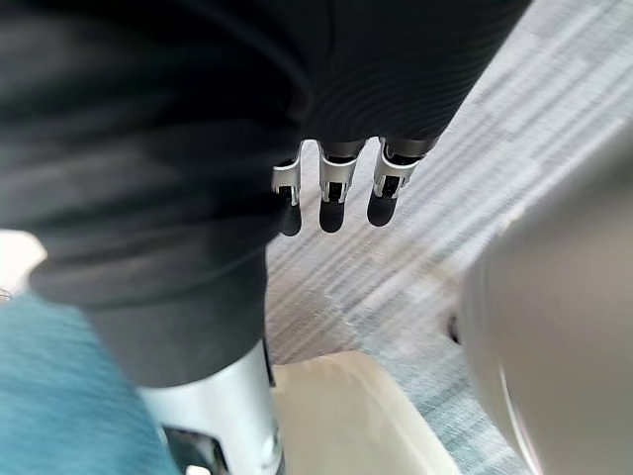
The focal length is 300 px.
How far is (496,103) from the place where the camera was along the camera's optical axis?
20.05 inches

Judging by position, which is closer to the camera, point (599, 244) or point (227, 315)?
point (227, 315)

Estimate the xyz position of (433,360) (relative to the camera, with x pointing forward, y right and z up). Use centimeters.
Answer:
(49.8, 20.7, -18.4)

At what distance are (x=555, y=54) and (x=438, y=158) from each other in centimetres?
23.9

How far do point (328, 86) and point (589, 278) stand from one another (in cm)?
20.5

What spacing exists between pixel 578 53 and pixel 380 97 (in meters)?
0.639

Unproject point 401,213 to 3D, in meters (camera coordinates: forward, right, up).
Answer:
(0.543, 0.167, 0.066)

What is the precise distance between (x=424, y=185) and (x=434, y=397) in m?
0.360

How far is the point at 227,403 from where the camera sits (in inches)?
2.80

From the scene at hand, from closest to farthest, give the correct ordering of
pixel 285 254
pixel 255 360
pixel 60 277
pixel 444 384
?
pixel 60 277
pixel 255 360
pixel 444 384
pixel 285 254

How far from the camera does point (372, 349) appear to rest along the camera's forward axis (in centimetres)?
52.9

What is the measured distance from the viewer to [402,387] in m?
0.507

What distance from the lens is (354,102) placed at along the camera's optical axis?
0.234 ft

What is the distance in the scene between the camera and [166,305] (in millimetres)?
56

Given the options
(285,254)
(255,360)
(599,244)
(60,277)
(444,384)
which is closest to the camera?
(60,277)

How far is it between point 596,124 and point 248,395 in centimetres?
63.4

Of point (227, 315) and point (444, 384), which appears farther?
point (444, 384)

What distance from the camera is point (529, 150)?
1.583 feet

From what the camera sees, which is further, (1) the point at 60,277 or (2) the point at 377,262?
(2) the point at 377,262

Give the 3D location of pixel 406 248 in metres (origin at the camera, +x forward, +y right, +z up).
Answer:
(0.533, 0.174, 0.002)

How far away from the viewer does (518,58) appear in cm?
50.4

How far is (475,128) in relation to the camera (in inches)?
20.38

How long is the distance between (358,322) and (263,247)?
1.654 ft
